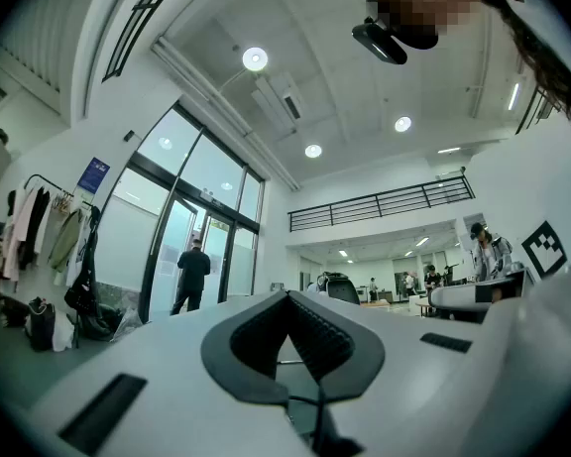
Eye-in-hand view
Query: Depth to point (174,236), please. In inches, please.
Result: 93 in
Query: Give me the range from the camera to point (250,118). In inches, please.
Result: 151 in
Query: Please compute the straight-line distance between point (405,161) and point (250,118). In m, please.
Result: 5.34 m
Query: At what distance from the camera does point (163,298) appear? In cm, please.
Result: 199 cm
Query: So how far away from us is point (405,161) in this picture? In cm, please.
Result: 406 cm
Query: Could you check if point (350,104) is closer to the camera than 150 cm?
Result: Nope
